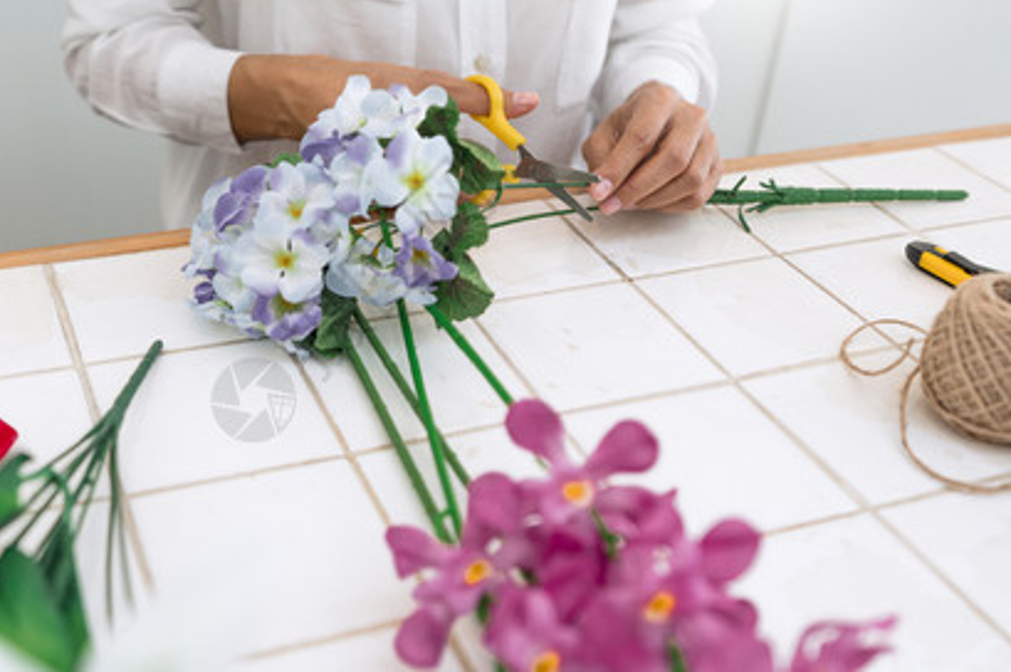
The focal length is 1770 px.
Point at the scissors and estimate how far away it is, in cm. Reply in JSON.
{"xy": [527, 159], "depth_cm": 132.9}
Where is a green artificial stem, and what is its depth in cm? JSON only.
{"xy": [787, 198], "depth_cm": 138.5}
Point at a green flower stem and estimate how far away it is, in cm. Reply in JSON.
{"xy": [423, 399], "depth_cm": 110.4}
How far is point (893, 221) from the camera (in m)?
1.388
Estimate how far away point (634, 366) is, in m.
1.190
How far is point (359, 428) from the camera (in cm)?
112.7
